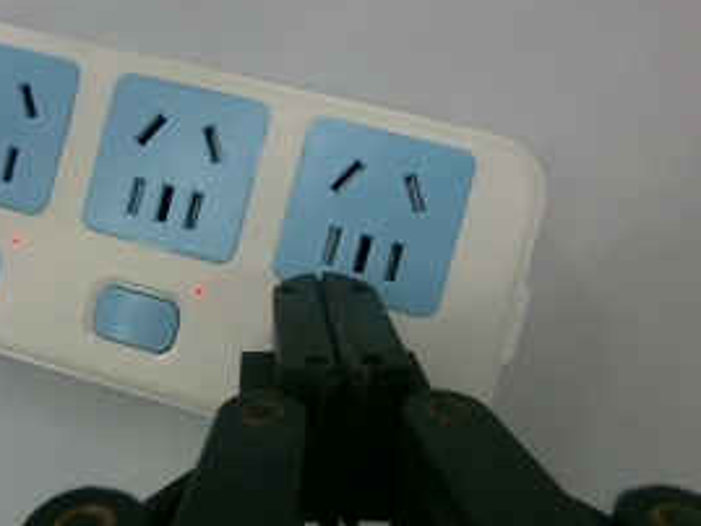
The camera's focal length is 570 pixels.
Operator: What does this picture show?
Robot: A closed black robotic gripper is held over a white power strip with blue socket panels on a plain grey surface.
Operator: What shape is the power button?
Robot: It is a rectangle with rounded corners.
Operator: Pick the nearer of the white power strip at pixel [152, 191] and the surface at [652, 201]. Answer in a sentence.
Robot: Between the white power strip at pixel [152, 191] and the surface at [652, 201], the lens is nearest to the white power strip at pixel [152, 191].
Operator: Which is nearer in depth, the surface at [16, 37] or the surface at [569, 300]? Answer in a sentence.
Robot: For the surface at [16, 37] versus the surface at [569, 300], closer to the camera is the surface at [16, 37].
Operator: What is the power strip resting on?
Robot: It is resting on a plain grey surface.
